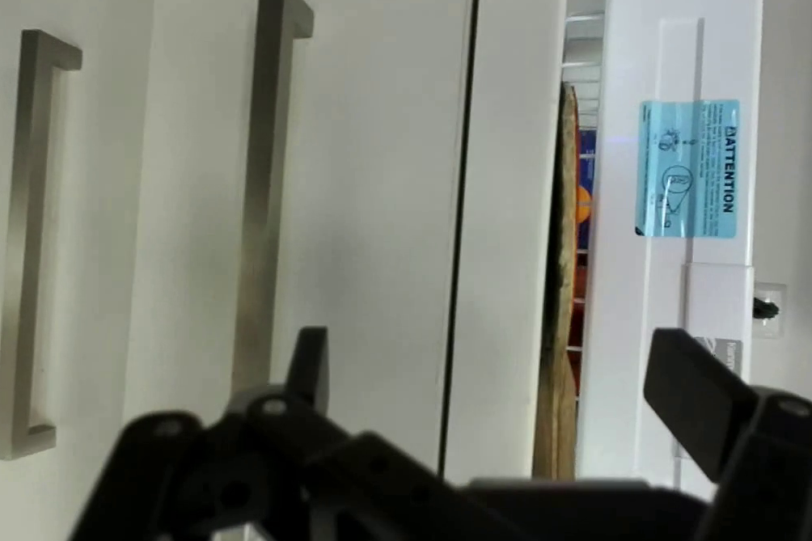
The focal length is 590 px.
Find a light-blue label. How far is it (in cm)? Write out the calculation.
Pixel: (688, 165)
Edge pixels: (687, 236), (690, 102)
Size in the image = √((690 − 687)² + (236 − 102)²) = 134 px
True size ≈ 9.4 cm
Distance = focal length × true size / size in the image = 590 × 9.4 / 134 = 41.4 cm
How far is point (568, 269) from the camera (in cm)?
27.4
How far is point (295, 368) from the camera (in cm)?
13.2
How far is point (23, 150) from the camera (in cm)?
33.4
